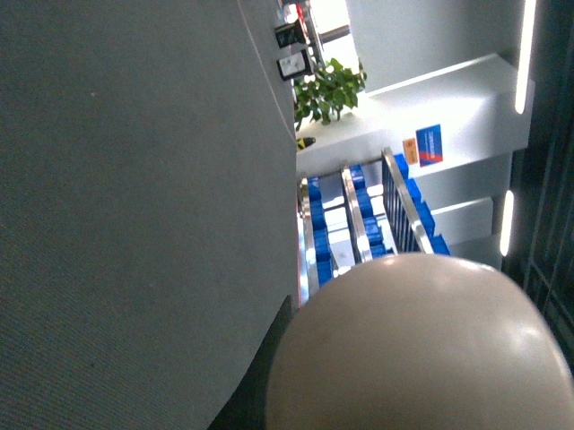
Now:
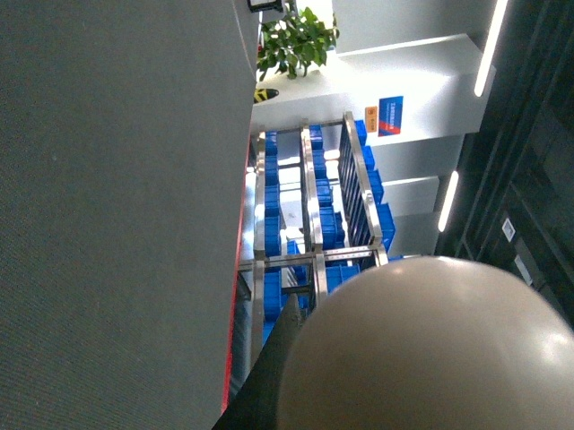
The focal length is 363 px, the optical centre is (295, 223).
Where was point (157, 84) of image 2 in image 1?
[217, 184]
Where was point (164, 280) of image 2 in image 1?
[242, 367]
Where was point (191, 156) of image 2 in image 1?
[251, 238]
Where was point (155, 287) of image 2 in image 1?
[235, 376]
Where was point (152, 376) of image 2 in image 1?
out of view
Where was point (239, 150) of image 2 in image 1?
[290, 215]
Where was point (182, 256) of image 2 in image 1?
[254, 338]
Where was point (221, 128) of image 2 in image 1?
[272, 201]
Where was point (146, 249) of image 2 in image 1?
[225, 342]
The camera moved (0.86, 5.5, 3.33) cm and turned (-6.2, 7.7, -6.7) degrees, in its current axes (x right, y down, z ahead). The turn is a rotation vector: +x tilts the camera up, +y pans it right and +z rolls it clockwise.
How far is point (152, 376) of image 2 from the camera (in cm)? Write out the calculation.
Match in image 1: out of view, so can't triangulate
Depth by eye ~ 38.4 cm
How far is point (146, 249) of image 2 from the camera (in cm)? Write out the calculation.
Match in image 1: (225, 342)
Lens distortion: small
With the camera's turn undone = (225, 342) rotated by (6.2, -7.7, 6.7) degrees = (164, 292)
Disparity in y = 292 - 249 = 43 px
Pixels from centre = 292 - 223 = 69 px
Depth = (focal length * move down - pixels from centre * move ahead) / disparity = (363 * 5.5 - 69 * 3.33) / 43 = (1996.5 - 229.77) / 43 = 1766.73 / 43 = 41.1 cm
